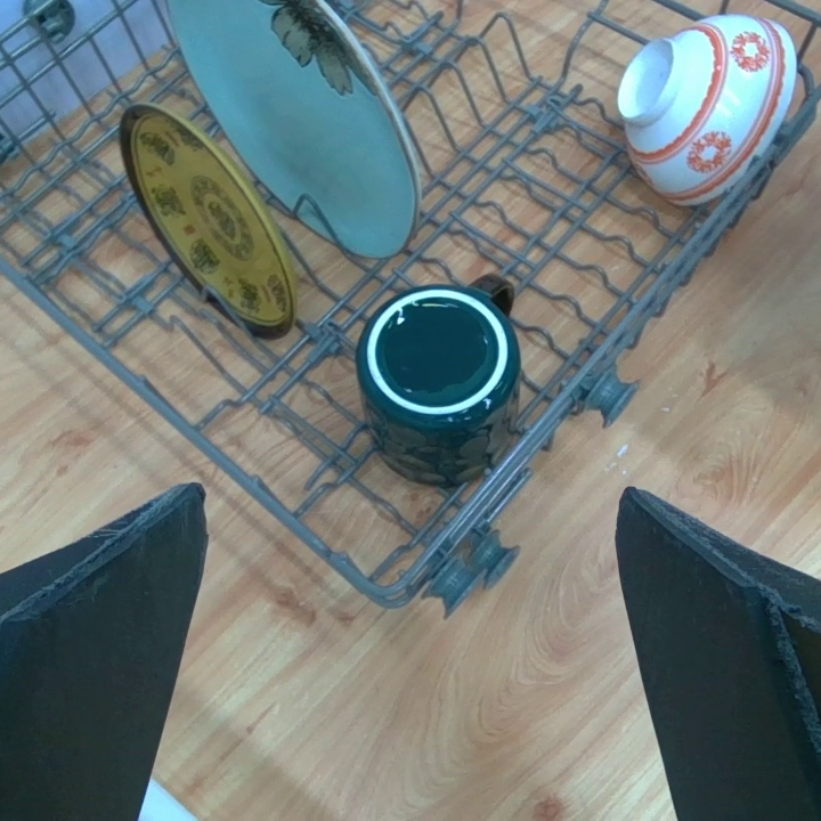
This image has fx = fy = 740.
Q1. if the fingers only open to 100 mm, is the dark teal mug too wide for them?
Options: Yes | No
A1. No

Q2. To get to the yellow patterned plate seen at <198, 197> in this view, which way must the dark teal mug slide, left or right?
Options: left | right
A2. left

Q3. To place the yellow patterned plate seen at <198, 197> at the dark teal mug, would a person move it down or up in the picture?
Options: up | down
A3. down

